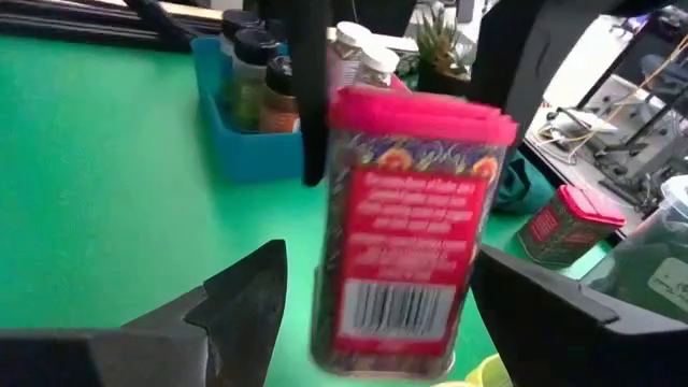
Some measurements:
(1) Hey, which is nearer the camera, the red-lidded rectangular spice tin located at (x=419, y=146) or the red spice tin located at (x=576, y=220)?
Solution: The red-lidded rectangular spice tin.
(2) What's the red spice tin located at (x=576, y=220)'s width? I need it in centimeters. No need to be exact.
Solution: 10 centimeters.
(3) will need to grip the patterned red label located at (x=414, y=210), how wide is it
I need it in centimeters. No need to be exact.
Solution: 3 centimeters.
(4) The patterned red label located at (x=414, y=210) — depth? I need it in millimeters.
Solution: 85 millimeters.
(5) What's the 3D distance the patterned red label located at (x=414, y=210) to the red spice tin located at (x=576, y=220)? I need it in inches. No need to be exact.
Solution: 13 inches.
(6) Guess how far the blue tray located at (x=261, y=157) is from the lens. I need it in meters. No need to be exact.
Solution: 0.33 meters.
